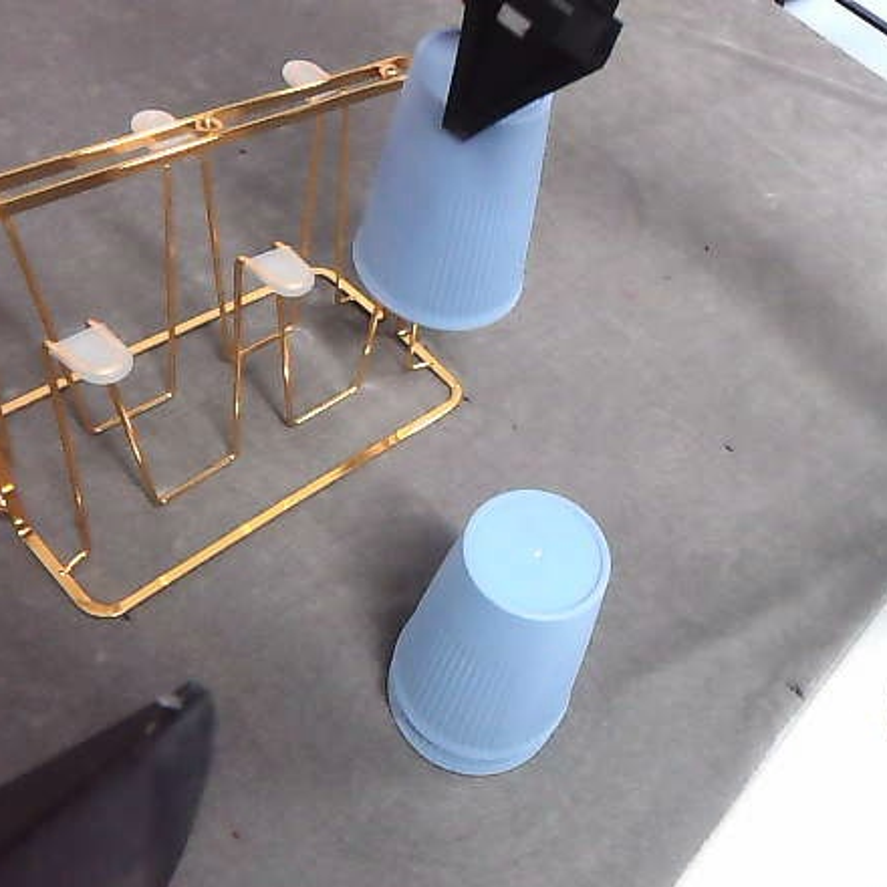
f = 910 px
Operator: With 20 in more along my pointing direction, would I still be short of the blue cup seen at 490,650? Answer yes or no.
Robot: No.
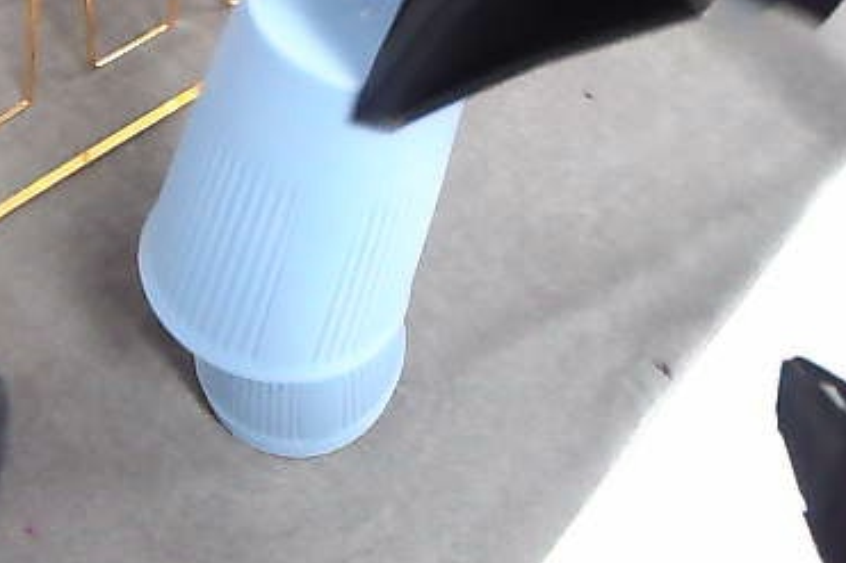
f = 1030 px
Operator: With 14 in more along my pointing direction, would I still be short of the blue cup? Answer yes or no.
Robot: No.
